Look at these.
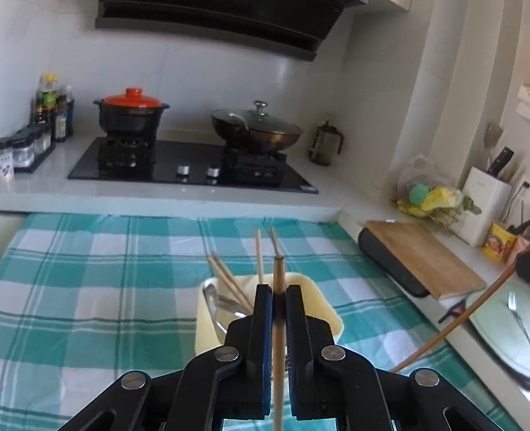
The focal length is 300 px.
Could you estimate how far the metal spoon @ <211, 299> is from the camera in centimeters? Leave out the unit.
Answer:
36.0
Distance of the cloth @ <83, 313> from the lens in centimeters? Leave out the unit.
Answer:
40.6
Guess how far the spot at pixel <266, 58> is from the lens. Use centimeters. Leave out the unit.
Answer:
115.6
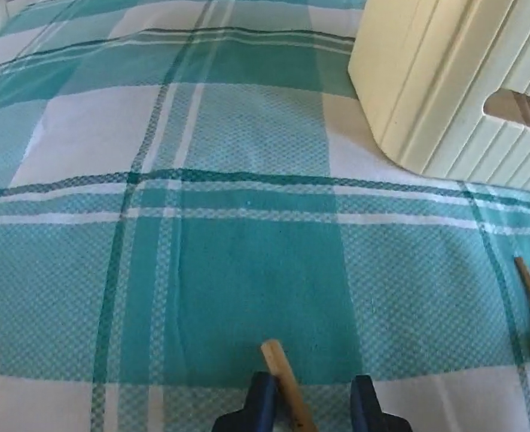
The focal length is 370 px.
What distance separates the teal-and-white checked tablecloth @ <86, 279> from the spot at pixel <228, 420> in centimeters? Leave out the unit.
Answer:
8.8
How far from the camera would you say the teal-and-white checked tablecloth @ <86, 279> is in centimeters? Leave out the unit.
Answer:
13.8
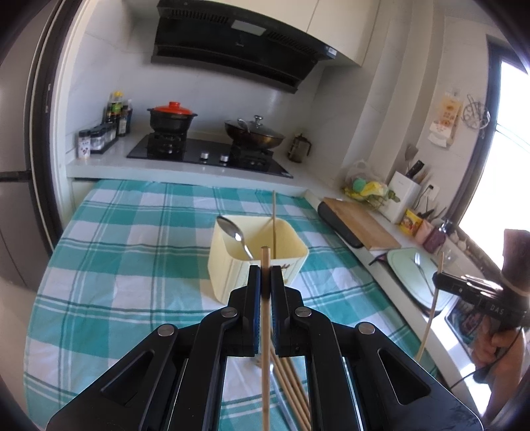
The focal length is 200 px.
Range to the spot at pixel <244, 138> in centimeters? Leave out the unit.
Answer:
89.6
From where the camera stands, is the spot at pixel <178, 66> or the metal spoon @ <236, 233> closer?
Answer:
metal spoon @ <236, 233>
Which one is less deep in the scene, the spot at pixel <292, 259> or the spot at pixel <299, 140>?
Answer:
spot at pixel <292, 259>
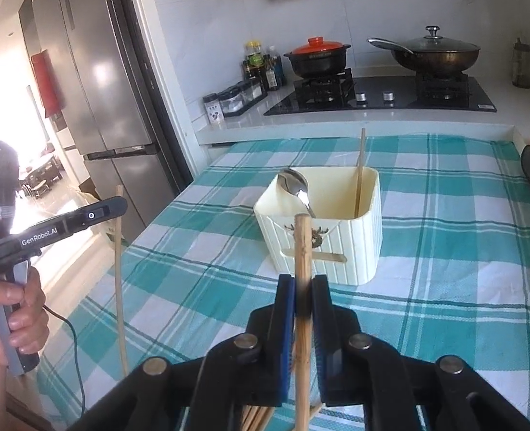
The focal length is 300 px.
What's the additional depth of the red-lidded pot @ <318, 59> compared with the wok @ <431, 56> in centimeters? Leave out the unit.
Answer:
23.4
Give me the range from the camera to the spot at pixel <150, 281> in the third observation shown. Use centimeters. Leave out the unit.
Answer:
34.8
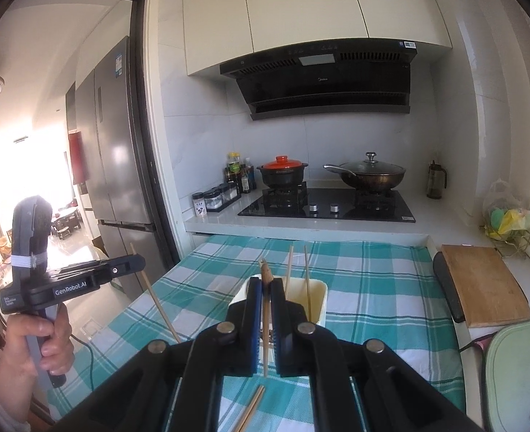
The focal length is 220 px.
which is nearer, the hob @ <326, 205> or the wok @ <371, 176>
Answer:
wok
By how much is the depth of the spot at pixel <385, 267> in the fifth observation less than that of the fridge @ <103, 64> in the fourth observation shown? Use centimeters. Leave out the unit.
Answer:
38.5
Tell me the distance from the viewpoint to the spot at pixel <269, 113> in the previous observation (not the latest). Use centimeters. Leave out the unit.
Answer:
97.7
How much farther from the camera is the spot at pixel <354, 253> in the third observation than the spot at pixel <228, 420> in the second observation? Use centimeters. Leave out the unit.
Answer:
55.0
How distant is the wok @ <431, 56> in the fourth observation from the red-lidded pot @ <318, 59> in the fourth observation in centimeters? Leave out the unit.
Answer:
39.1
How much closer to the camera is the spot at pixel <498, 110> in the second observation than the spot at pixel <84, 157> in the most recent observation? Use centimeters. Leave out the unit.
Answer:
104.7
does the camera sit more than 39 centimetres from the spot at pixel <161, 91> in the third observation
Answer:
yes
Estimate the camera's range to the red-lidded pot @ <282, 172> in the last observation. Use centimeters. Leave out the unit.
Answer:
100.5
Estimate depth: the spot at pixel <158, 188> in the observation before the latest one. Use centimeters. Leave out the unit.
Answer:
127.5
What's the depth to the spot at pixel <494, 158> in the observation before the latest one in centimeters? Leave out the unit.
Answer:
53.6
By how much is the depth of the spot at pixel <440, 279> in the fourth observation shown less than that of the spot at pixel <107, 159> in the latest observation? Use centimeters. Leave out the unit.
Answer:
68.6
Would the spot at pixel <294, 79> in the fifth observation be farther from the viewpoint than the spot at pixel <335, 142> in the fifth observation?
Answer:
no
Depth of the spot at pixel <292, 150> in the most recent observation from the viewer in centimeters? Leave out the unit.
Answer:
129.0
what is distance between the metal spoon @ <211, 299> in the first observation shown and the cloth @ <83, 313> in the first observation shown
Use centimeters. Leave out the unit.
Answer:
23.9
